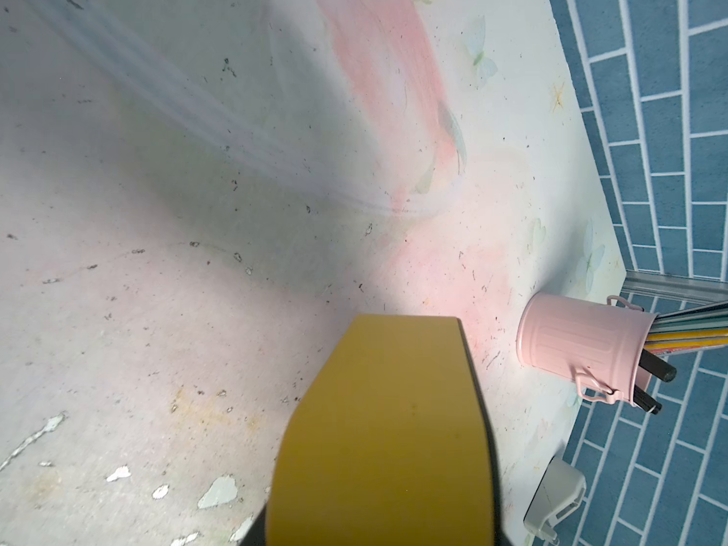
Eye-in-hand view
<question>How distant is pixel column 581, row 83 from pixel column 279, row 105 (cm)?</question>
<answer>38.6 cm</answer>
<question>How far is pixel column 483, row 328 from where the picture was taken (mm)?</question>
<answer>345 mm</answer>
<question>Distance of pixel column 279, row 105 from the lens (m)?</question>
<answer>0.177 m</answer>
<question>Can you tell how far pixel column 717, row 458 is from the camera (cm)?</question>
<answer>49.8 cm</answer>
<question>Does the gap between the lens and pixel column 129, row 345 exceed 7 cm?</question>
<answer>yes</answer>
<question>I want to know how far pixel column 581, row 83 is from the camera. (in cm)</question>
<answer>38.4 cm</answer>
